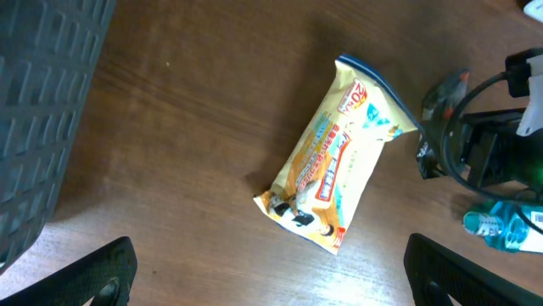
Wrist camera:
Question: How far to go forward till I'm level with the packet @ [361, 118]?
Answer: It's 22.4 centimetres.

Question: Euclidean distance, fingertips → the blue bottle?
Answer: The fingertips are 41.9 centimetres from the blue bottle.

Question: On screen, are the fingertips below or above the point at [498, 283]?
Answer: The fingertips appear above the point at [498, 283] in the picture.

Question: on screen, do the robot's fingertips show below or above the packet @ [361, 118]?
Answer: The robot's fingertips appear below the packet @ [361, 118] in the 2D image.

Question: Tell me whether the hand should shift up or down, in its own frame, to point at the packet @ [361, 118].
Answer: The gripper should go down.

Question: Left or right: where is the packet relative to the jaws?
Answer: Pretty sure it's right.

